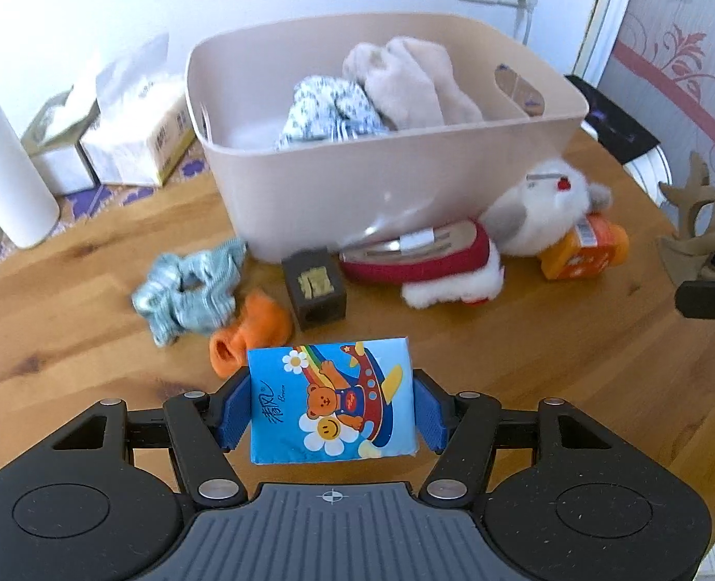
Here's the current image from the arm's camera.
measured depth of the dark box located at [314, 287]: 10 inches.
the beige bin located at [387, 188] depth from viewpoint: 9 inches.
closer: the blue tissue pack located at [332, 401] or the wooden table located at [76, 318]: The blue tissue pack.
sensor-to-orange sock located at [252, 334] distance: 9 inches.
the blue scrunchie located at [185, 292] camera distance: 10 inches.
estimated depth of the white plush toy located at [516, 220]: 10 inches.
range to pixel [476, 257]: 10 inches.
